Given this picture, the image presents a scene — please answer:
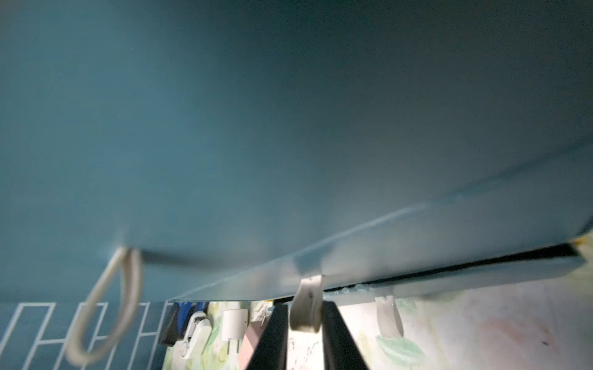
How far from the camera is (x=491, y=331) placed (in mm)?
132

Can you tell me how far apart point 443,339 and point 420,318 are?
1.7cm

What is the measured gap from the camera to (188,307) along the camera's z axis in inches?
14.97

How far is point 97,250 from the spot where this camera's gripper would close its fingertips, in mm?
76

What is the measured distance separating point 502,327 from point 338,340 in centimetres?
13.3

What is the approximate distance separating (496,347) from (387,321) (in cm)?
6.5

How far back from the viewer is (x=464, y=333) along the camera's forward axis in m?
0.140

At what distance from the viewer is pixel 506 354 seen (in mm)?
125

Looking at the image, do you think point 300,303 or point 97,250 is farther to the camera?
point 300,303

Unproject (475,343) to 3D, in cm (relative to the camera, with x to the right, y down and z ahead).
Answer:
(11.5, 9.3, 13.5)

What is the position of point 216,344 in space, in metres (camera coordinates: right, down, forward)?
(-0.135, 0.235, 0.341)

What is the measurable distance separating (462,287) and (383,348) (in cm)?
8.2

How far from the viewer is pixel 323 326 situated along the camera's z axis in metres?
0.084

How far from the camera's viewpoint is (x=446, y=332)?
14.7cm

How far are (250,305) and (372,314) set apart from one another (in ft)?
0.631

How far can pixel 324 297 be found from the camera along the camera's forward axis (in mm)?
164

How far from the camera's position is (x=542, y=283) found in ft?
0.404

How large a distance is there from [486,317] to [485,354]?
0.81 inches

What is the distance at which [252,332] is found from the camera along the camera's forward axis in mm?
251

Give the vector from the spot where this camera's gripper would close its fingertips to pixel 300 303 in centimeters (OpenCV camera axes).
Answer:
(0.0, -0.3, -0.1)

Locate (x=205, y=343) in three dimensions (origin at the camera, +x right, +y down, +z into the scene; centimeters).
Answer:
(-16.0, 24.5, 35.8)
